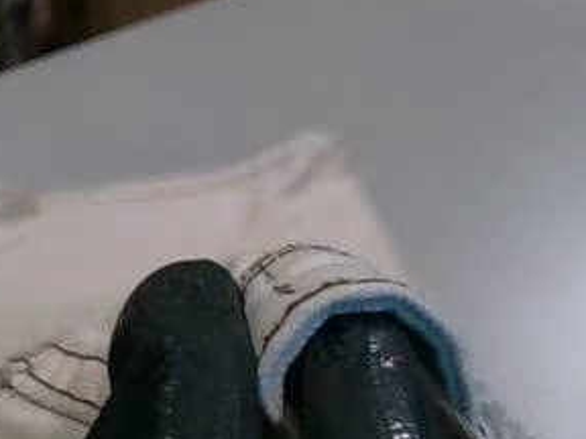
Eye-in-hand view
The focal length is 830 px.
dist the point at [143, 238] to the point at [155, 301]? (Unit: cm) ~36.2 centimetres
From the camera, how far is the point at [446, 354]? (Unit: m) ~0.080 metres
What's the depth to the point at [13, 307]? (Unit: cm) ~35.4 centimetres
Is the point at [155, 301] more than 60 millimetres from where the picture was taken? Yep
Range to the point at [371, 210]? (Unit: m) ~0.460 metres
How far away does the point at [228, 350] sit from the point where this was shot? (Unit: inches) ~2.8 inches
